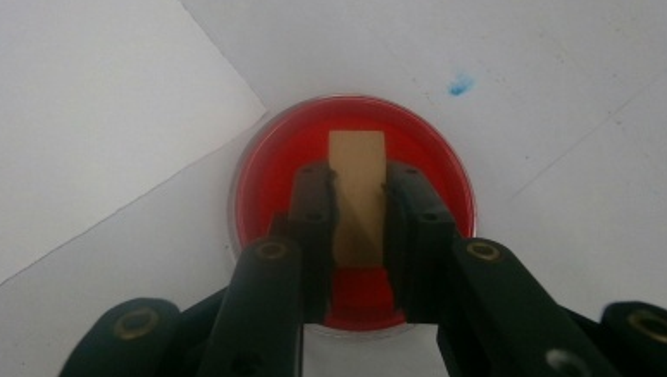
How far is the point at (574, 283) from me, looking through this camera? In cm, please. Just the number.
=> 13.5
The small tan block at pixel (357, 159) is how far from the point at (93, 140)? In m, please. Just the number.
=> 0.096
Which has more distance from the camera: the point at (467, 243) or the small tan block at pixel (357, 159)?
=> small tan block at pixel (357, 159)
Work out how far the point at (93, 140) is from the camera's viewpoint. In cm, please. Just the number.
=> 12.8
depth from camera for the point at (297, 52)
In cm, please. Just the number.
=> 14.8
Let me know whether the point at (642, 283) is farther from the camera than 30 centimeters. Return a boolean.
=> False
